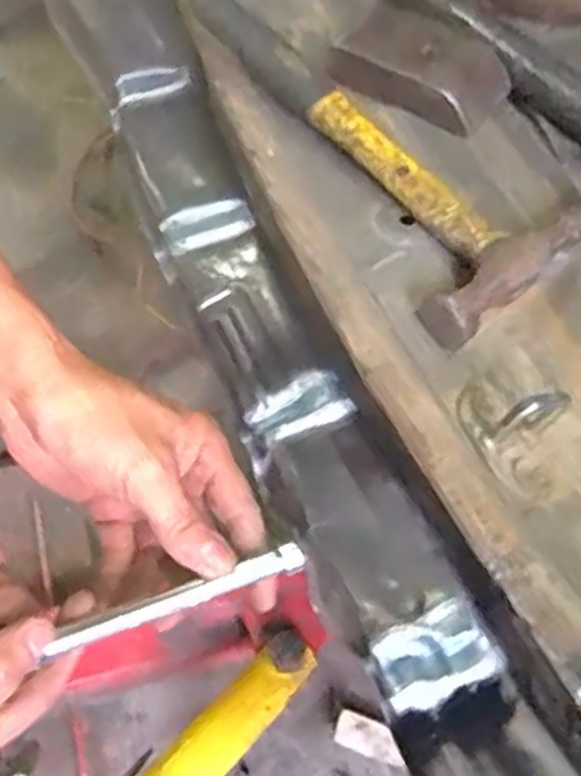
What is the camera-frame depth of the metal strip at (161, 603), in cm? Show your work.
Edges: (44, 650), (303, 553)
True size across the view ≈ 12.8 cm
Size in pixels = √((303 - 44)² + (650 - 553)²) = 277 px
Focal length ≈ 750 px
Depth = focal length · true size / size in pixels = 750 · 12.8 / 277 = 34.7 cm
